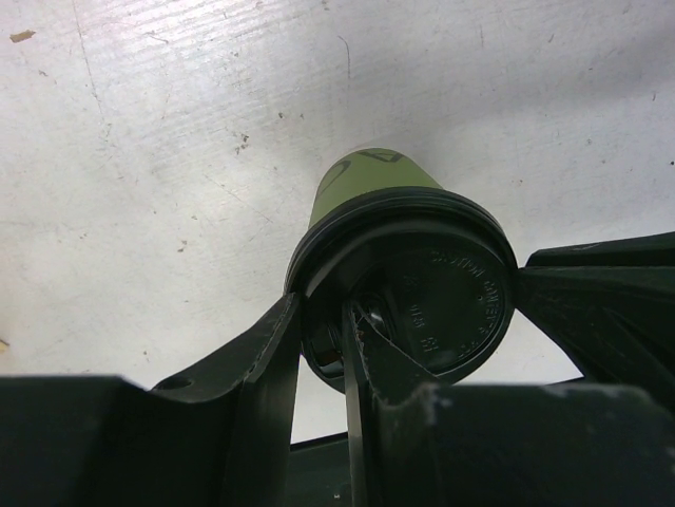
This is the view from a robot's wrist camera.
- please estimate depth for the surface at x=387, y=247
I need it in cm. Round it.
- 13 centimetres.
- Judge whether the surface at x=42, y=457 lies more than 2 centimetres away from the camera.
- Yes.
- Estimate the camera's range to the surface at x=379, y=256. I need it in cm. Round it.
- 14 centimetres.
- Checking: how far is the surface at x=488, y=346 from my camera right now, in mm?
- 157 millimetres.
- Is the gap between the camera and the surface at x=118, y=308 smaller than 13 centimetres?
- No.
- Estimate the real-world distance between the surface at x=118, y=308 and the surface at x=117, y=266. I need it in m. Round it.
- 0.04 metres.
